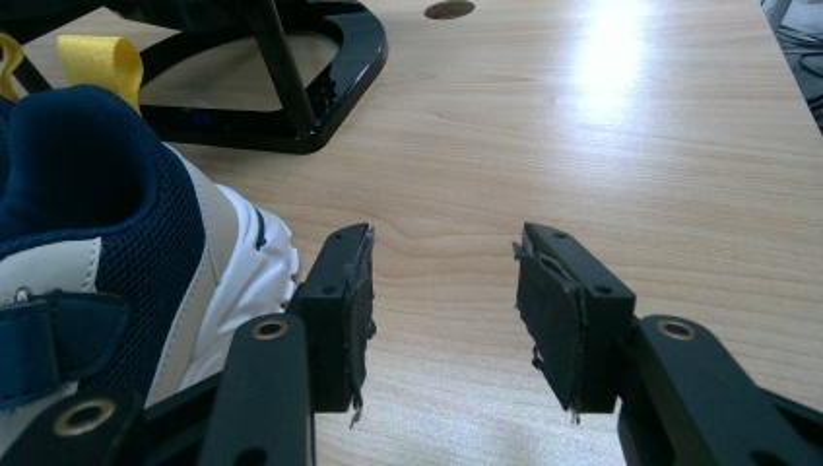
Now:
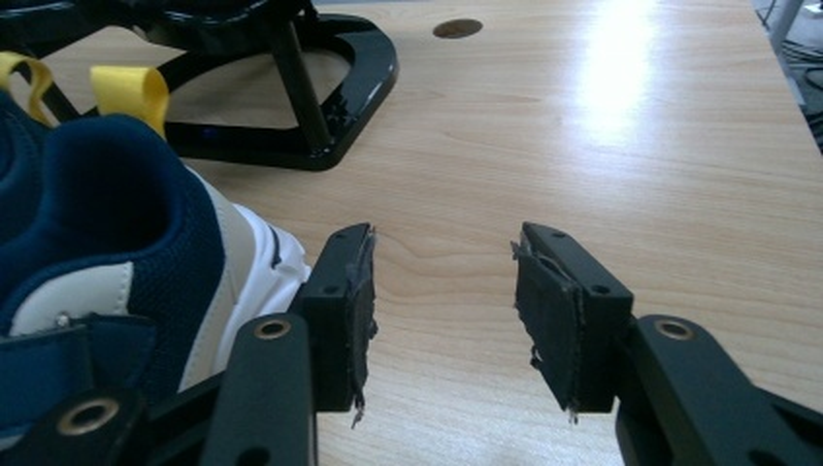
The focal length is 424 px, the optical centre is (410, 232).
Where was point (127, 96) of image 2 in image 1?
[97, 66]
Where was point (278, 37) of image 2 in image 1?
[256, 12]
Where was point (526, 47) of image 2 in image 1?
[519, 27]
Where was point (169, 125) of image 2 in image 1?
[152, 108]
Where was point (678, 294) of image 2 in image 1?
[674, 271]
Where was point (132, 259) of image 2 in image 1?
[102, 234]
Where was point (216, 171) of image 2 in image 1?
[202, 156]
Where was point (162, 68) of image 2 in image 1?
[145, 53]
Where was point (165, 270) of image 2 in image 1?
[138, 247]
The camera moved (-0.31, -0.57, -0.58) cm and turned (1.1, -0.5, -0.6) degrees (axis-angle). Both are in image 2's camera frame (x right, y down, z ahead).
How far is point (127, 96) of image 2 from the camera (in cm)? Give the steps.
In image 1: (97, 66)
Lens distortion: small
With the camera's turn undone = (97, 66) rotated by (-1.1, 0.5, 0.6) degrees = (107, 73)
Parallax in y = 73 - 96 = -23 px
Pixels from centre = 73 - 232 = -159 px
Depth = (focal length * move down - pixels from centre * move ahead) / parallax = (424 * (-0.57) - (-159) * (-0.58)) / (-23) = (-241.68 - 92.22) / (-23) = -333.9 / (-23) = 14.5 cm
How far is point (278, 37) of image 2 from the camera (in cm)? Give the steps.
In image 1: (256, 12)
Lens distortion: small
With the camera's turn undone = (256, 12) rotated by (-1.1, 0.5, 0.6) degrees = (264, 21)
Parallax in y = 21 - 37 = -16 px
Pixels from centre = 21 - 232 = -211 px
Depth = (focal length * move down - pixels from centre * move ahead) / parallax = (424 * (-0.57) - (-211) * (-0.58)) / (-16) = (-241.68 - 122.38) / (-16) = -364.06 / (-16) = 22.8 cm
